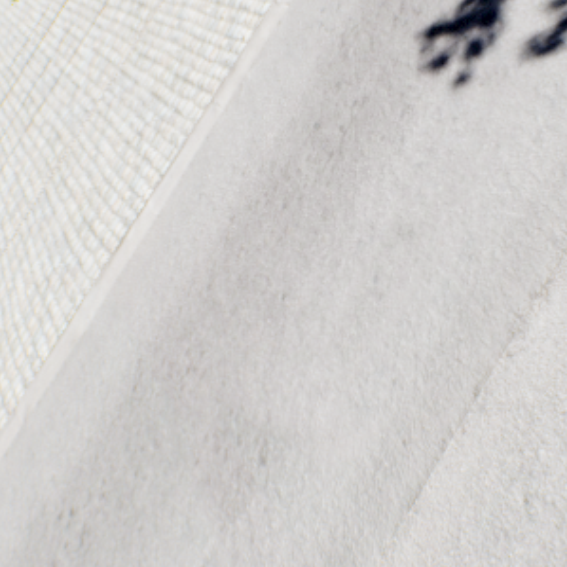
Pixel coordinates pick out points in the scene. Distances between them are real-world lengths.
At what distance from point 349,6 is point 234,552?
4.58m

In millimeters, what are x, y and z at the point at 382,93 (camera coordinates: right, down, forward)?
(808, -1560, 4724)

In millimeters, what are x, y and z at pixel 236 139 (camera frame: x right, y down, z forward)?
(-456, -1490, 6146)

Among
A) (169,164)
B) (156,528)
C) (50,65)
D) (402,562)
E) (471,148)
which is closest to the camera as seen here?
(402,562)

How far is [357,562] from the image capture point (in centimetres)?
369

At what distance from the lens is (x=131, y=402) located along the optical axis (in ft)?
19.5

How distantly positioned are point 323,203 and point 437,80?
1.32 meters

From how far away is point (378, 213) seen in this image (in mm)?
4357

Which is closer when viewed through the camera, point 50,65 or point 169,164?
point 169,164

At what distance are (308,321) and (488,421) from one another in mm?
1639

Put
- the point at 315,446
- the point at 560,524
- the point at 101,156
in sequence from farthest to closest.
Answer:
the point at 101,156, the point at 315,446, the point at 560,524

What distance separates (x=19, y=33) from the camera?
15274 millimetres

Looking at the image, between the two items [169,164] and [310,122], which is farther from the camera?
[169,164]

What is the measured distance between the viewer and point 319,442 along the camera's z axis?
4.16m

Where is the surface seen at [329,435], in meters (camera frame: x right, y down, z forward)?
(0.33, 0.94, 4.12)

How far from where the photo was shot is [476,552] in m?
3.17

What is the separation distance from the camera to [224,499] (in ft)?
15.3

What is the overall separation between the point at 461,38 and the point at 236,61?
3.15 metres

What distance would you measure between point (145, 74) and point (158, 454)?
5.29m

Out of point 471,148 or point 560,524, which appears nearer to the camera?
point 560,524

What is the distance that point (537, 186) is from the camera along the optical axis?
3.43 m

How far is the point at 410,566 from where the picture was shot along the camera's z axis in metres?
3.43

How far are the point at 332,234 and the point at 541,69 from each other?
6.37 ft
